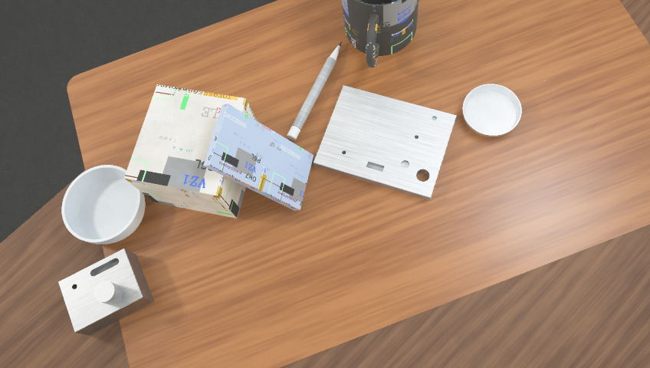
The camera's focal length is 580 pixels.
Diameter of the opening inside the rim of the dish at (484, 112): 6.1 cm
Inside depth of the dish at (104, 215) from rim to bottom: 2.4 cm
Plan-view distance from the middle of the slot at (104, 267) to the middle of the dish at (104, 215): 7.5 cm
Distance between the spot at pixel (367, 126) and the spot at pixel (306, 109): 7.5 cm
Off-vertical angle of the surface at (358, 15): 0 degrees
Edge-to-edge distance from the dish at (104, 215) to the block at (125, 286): 1.8 cm
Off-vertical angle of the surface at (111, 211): 90 degrees
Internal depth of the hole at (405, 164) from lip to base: 0.5 cm
